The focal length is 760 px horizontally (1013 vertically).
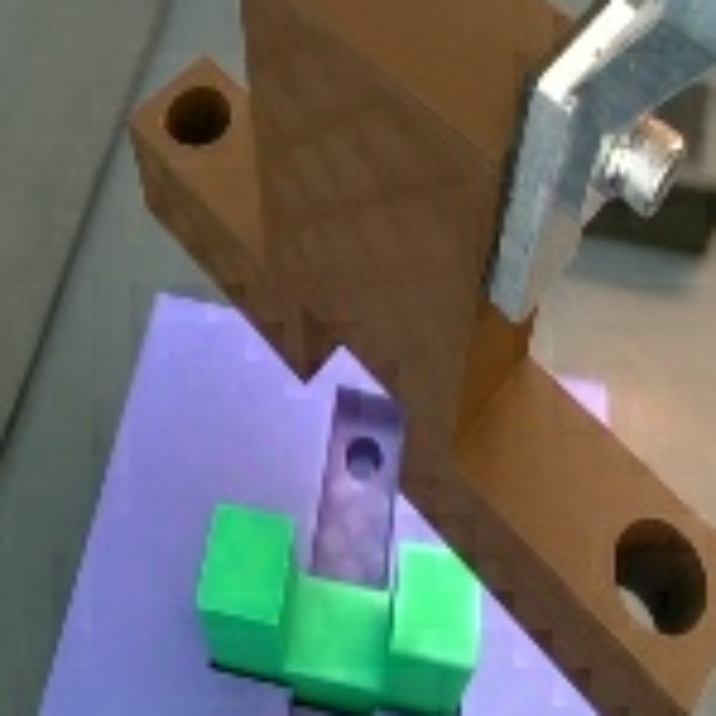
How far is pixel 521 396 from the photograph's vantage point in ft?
0.626

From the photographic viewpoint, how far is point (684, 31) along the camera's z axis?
0.096 metres

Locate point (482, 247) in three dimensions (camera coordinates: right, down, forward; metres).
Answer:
(0.022, -0.015, 0.134)

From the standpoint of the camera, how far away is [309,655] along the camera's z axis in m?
0.308

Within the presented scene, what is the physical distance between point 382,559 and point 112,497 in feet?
0.409

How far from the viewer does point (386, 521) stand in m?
0.364

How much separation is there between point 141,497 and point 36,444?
4.03 inches

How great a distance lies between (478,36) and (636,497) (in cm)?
9.3

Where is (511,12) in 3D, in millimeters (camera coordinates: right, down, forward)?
(29, -48, 137)

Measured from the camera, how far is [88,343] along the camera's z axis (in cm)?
43.4

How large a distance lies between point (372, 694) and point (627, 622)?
15.9cm

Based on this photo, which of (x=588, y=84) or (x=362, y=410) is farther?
(x=362, y=410)

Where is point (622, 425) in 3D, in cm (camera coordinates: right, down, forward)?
(14.8, 2.8, 42.6)

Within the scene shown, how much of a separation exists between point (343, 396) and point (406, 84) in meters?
0.251

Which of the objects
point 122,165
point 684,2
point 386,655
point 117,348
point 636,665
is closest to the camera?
point 684,2

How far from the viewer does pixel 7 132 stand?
0.427m

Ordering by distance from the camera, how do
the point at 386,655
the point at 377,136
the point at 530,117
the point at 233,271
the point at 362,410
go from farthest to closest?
1. the point at 362,410
2. the point at 386,655
3. the point at 233,271
4. the point at 377,136
5. the point at 530,117

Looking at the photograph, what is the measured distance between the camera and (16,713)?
35.3 cm

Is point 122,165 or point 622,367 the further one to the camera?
point 122,165

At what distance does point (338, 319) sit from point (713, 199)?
33.5cm

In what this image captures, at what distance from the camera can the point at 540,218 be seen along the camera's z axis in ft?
0.404

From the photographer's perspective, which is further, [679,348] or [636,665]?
[679,348]

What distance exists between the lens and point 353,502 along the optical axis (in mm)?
367
